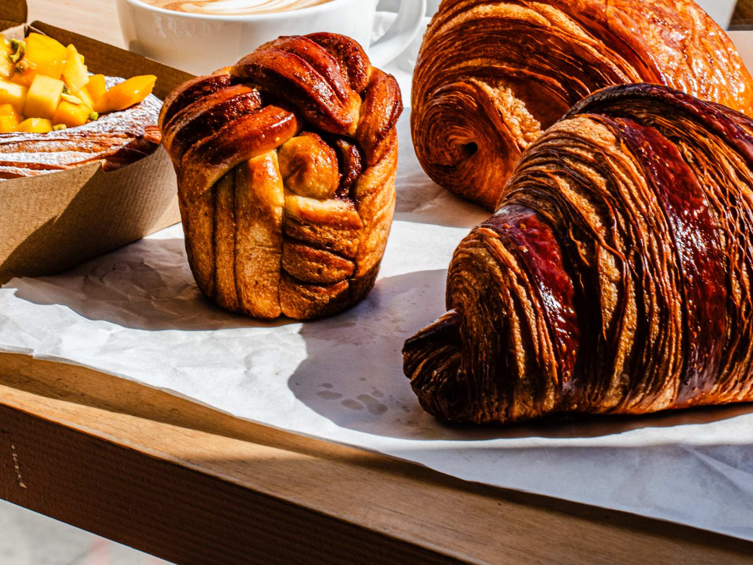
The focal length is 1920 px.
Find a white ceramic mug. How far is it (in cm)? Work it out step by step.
Position in the image: (257, 30)
Endpoints: (119, 17), (424, 4)
Size in pixels = sqrt((424 - 119)^2 + (17 - 4)^2) = 305 px
Physical size ≈ 11.6 cm
Distance from the camera = focal length * physical size / size in pixels = 1920 * 11.6 / 305 = 73.0 cm
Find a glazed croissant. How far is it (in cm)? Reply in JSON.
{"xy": [652, 267], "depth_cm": 56.8}
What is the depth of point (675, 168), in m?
0.58
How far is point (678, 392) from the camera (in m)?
0.58
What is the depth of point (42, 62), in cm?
68.6
